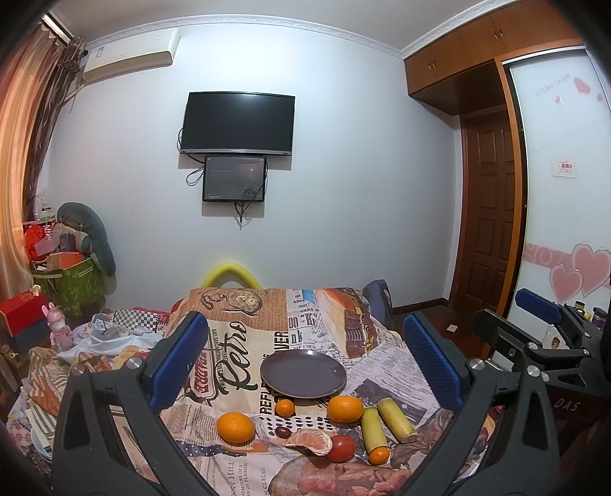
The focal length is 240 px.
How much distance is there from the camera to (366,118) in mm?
1612

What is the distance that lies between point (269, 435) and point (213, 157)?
142.2cm

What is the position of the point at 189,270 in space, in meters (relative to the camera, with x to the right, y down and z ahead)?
(-0.791, 0.168, 1.445)

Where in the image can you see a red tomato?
(341, 448)

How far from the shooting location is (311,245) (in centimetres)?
166.2

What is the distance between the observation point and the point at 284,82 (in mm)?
1390

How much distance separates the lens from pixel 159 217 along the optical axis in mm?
1327

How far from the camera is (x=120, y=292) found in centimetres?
130.0

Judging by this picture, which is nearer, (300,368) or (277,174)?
(300,368)

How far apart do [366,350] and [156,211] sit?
1.456 meters

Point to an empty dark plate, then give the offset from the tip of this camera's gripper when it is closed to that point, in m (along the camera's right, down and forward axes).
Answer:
[304,373], offset (-0.004, 0.263, 0.361)

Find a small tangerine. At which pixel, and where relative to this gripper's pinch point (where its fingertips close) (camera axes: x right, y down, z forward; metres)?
(285,407), offset (-0.039, 0.264, 0.226)

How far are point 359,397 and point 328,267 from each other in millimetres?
1325

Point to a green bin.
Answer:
(71, 282)

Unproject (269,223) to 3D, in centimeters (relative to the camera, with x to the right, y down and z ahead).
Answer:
(-24.5, -15.0, 155.1)

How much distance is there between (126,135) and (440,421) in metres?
2.057

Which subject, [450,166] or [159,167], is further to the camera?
[450,166]

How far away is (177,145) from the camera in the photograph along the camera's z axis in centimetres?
128.0

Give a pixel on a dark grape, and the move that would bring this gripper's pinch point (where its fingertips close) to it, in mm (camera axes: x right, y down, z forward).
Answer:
[282,431], offset (-41, 285, 178)

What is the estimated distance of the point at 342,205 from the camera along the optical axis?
1.678 metres

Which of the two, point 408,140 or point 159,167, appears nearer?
point 159,167

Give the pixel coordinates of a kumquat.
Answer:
(379, 455)

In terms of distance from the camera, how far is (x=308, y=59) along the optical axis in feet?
4.569
